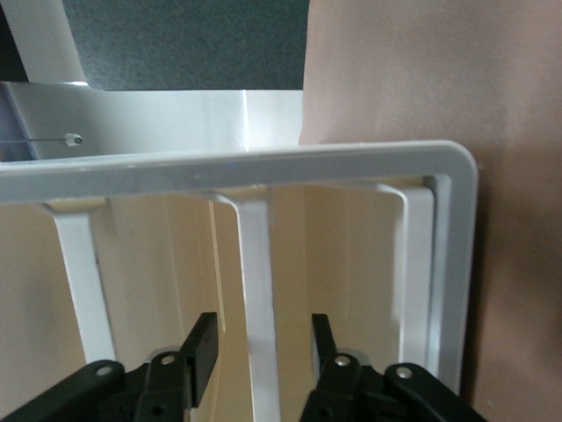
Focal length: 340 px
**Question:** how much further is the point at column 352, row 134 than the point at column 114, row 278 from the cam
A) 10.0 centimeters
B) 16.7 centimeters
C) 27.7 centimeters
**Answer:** B) 16.7 centimeters

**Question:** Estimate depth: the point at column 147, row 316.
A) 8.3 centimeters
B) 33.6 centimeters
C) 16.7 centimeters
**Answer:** C) 16.7 centimeters

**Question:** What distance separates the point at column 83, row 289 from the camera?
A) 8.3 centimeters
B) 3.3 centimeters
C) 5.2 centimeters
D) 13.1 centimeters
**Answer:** D) 13.1 centimeters

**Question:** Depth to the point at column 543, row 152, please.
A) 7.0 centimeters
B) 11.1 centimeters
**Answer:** B) 11.1 centimeters

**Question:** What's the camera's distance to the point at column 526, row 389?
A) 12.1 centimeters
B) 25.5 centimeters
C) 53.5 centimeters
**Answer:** A) 12.1 centimeters

